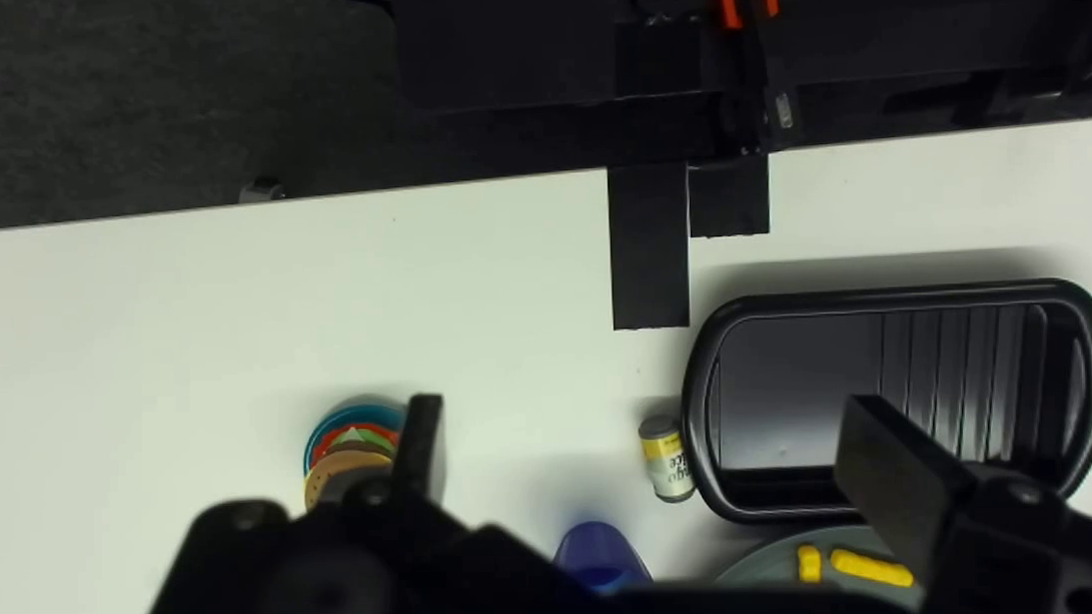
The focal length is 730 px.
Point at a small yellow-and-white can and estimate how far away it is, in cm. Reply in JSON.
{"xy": [668, 460], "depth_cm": 48.8}
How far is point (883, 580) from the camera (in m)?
0.504
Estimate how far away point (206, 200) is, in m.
1.329
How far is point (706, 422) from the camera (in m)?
0.484
